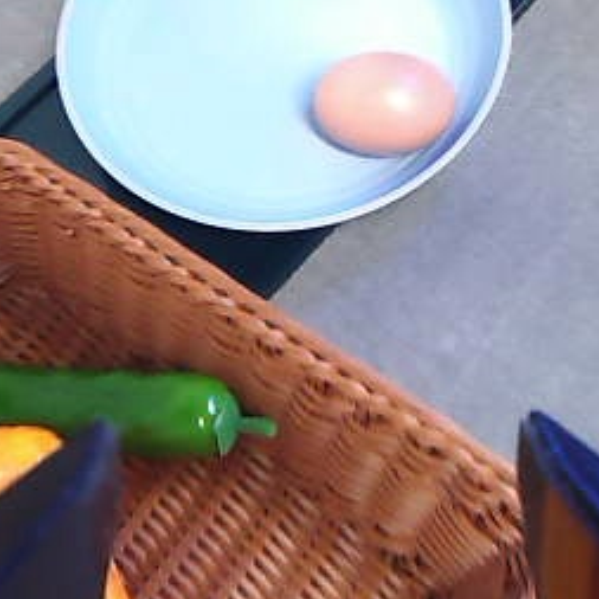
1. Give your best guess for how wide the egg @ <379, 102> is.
About 6.2cm
